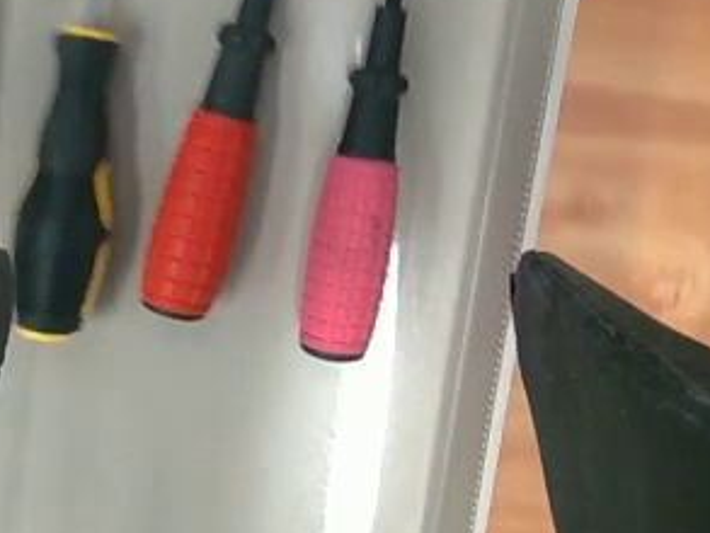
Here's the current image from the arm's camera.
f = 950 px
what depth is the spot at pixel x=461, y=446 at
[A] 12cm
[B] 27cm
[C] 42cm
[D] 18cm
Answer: B
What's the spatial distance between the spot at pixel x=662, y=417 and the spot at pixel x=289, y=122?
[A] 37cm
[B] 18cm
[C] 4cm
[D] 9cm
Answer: B
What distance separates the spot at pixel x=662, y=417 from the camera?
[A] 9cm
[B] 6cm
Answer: A
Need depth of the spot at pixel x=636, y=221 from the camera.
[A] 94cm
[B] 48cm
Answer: B
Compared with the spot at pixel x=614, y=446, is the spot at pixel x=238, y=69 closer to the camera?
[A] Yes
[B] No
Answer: B
